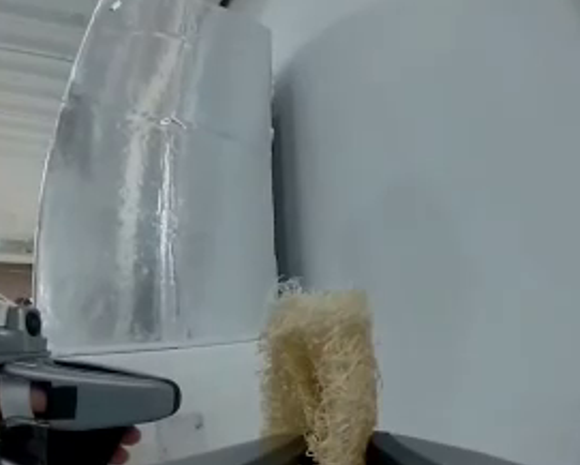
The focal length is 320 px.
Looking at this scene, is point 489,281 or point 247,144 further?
point 247,144

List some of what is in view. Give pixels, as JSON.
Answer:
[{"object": "loofah scrubber", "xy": [317, 416]}]

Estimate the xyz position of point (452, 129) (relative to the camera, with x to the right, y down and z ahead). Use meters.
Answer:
(0.208, -0.141, 0.388)

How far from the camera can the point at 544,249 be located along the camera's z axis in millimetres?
272

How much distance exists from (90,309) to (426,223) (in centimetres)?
44.2

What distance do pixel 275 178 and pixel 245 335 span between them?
364 mm

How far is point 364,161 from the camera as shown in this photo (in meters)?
0.509

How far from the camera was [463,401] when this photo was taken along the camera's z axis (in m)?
0.311

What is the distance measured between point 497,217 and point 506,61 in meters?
0.206

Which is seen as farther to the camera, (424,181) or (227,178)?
(227,178)

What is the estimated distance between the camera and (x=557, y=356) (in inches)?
9.38

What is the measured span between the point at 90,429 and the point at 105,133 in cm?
41.6

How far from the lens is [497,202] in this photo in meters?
0.325

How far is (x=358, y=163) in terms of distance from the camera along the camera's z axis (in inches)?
20.47

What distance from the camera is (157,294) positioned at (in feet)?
1.420

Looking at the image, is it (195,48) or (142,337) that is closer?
(142,337)

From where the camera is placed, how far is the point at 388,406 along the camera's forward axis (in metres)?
0.396

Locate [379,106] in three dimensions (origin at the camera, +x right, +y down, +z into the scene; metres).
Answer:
(0.139, -0.207, 0.501)
